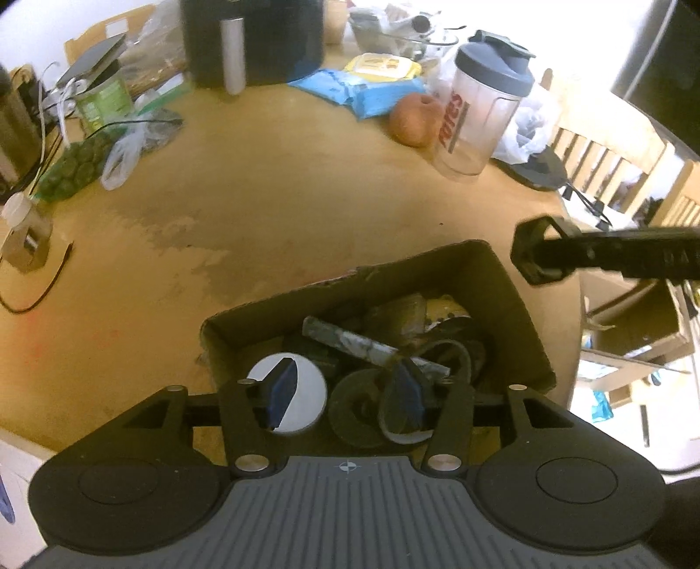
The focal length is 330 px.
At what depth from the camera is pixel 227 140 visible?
39.9 centimetres

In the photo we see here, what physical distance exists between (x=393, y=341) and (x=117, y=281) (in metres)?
0.292

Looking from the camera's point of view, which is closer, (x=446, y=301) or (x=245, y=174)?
(x=446, y=301)

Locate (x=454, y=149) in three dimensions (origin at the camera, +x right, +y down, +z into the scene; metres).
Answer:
(0.131, -0.174, 0.356)

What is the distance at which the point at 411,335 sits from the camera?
0.777 ft

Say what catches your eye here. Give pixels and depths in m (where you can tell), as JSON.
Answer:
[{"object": "round white lid", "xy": [305, 394], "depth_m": 0.197}, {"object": "tape ring", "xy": [404, 419]}, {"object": "orange fruit", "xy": [416, 121], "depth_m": 0.376}, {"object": "open cardboard box", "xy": [520, 315], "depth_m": 0.227}, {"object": "grey bar", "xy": [350, 339], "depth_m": 0.239}]

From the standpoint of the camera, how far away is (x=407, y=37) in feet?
1.365

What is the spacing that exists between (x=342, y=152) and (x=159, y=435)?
1.324 feet

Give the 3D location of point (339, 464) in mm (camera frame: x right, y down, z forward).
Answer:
(-2, 35, 61)

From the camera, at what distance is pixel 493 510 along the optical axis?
0.044m

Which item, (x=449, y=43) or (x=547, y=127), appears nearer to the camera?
(x=547, y=127)

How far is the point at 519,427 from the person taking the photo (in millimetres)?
69

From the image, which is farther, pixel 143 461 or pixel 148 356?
pixel 148 356

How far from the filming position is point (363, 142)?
41.4cm

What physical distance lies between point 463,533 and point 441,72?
0.576 m

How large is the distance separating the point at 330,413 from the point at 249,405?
0.436ft

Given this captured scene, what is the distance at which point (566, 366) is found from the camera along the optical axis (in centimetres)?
29.0

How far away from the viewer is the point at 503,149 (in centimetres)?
38.0
